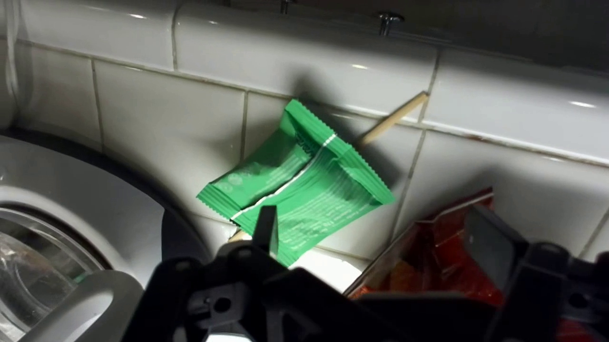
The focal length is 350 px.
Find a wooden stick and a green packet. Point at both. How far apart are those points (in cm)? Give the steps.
Wooden stick: at (419, 99), depth ≈ 19.0 cm
Green packet: at (307, 175), depth ≈ 20.7 cm
Gap across the image ≈ 7.4 cm
Depth gap = 20.7 − 19.0 = 1.7 cm
Total distance = √(gap across the image² + depth gap²) = √(7.4² + 1.7²) = 7.6 cm
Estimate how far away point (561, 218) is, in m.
0.202
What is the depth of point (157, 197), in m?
0.257
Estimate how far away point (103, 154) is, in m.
0.268
